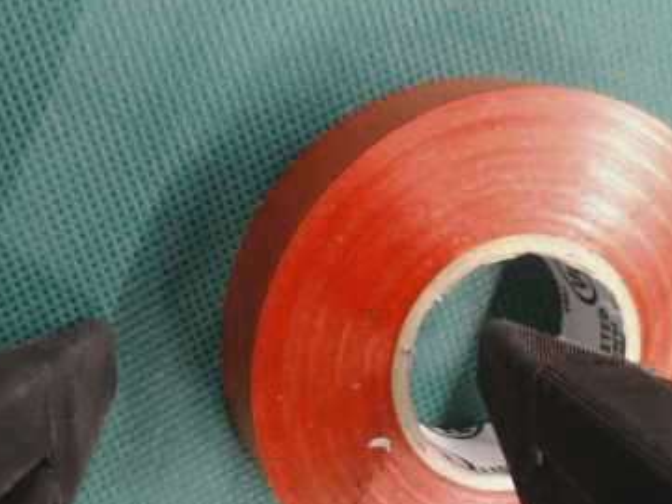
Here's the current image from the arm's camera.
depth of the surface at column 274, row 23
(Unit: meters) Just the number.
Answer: 0.160
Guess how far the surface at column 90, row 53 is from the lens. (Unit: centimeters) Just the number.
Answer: 15.2
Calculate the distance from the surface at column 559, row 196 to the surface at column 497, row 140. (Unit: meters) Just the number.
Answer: 0.012
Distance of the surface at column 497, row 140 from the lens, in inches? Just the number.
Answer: 6.0
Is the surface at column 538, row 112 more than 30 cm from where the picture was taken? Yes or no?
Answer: no
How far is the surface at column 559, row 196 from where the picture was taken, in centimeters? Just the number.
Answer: 15.7
